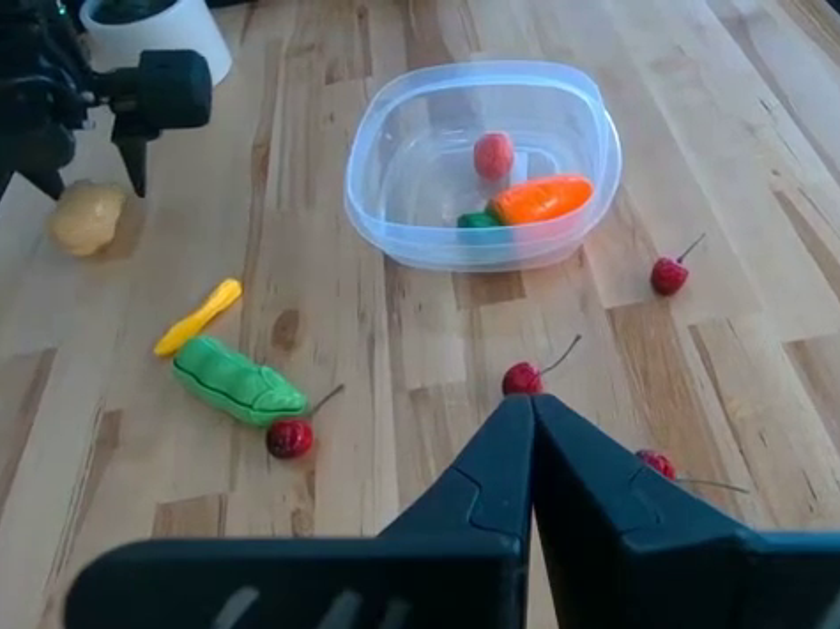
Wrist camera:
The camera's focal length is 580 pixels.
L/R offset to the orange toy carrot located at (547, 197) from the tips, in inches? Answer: It's 1.3 inches right.
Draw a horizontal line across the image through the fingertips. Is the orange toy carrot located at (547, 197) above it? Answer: Yes.
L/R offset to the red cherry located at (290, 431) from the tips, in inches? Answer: It's 4.4 inches left.
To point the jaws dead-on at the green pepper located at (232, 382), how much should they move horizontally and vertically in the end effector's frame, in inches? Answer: It's 5.7 inches left and 3.4 inches down.
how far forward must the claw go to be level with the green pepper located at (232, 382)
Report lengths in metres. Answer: Approx. 0.189 metres.
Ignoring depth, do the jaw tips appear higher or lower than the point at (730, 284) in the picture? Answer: The jaw tips are lower in the picture.
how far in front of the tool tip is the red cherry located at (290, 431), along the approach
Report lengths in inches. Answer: 6.9 inches more.
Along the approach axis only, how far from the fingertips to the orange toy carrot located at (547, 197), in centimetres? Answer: Still 26.9 centimetres.
